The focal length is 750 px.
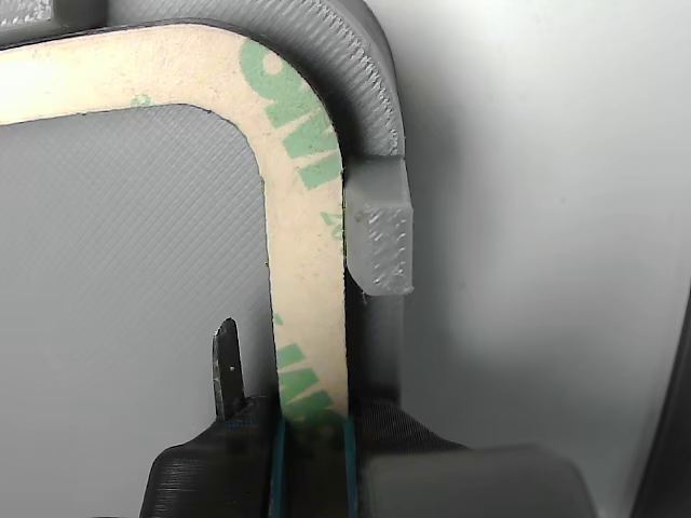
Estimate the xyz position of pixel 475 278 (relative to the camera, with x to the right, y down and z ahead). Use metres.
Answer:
(0.028, 0.001, 0.174)

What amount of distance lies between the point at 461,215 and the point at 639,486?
0.109 m

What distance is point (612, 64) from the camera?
0.150m

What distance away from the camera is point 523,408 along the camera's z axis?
0.625ft

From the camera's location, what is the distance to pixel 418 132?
0.158 meters

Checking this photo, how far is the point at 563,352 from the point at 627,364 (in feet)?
0.065

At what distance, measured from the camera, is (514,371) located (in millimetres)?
185

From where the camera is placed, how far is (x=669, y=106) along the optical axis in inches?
6.06

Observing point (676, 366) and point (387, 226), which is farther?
point (676, 366)

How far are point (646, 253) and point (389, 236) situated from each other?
0.333 ft

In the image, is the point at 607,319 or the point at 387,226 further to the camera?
the point at 607,319

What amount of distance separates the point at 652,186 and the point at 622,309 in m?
0.033

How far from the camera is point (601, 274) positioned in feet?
0.567

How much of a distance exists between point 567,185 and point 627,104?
0.96 inches

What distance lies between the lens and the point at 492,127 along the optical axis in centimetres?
15.8

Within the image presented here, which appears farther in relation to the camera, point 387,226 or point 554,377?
point 554,377

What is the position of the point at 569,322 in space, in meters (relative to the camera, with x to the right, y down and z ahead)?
(0.053, 0.011, 0.179)

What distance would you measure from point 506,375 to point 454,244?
1.56 inches

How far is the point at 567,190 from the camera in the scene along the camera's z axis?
164mm

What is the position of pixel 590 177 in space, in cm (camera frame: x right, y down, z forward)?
(5.3, -2.3, 16.2)

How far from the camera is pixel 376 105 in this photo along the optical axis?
107mm
